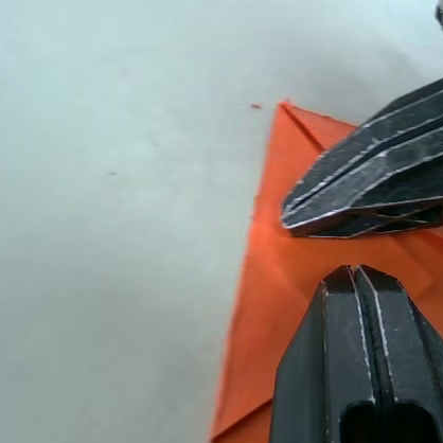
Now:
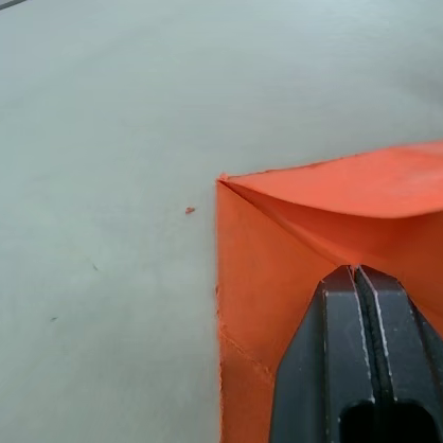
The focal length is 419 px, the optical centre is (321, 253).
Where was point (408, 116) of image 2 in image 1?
out of view
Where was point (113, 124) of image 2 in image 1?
[194, 22]
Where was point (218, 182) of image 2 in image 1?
[280, 107]
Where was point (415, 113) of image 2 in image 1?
out of view
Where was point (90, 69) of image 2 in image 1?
out of view
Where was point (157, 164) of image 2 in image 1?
[228, 72]
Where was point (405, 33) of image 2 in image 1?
out of view
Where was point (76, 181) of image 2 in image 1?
[150, 64]
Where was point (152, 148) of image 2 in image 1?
[226, 56]
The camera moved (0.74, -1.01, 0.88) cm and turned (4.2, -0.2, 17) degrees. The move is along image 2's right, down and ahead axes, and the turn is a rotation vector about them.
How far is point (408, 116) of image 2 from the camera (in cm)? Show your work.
Same point in image 1: out of view, so can't triangulate
Depth ≈ 16.6 cm
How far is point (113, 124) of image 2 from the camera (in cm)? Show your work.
Same point in image 1: (194, 22)
Lens distortion: small
Without the rotation = (194, 22) rotated by (-4.2, 0.2, -17) degrees = (144, 105)
Shift in x = 144 - 113 = 31 px
Pixels from centre = 144 - 321 = -177 px
Depth = (focal length * move right - pixels from centre * move ahead) / shift = (419 * 0.74 - (-177) * 0.88) / 31 = (310.06 - (-155.76)) / 31 = 465.82 / 31 = 15.0 cm
